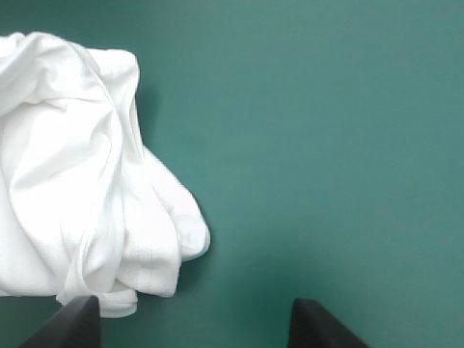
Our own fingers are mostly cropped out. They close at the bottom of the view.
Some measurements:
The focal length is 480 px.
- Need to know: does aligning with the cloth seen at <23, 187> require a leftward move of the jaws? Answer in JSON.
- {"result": true}
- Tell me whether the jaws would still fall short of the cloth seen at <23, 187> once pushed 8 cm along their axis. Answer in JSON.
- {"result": true}
